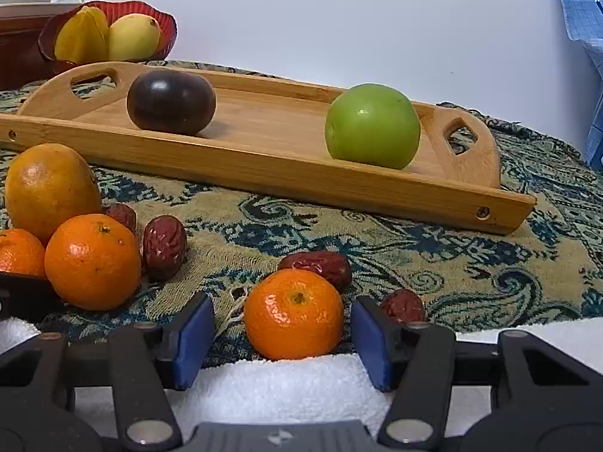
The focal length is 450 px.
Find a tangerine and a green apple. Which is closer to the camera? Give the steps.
Tangerine: pixel (93, 259), depth ≈ 16.1 cm
Green apple: pixel (371, 124), depth ≈ 25.8 cm
Comparison: 16.1 < 25.8
Answer: tangerine
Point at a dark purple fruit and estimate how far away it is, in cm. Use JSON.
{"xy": [166, 101], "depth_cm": 29.6}
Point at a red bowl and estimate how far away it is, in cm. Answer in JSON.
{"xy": [56, 63], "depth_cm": 57.0}
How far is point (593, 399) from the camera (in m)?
0.055
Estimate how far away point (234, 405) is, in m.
0.116
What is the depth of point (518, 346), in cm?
8.0
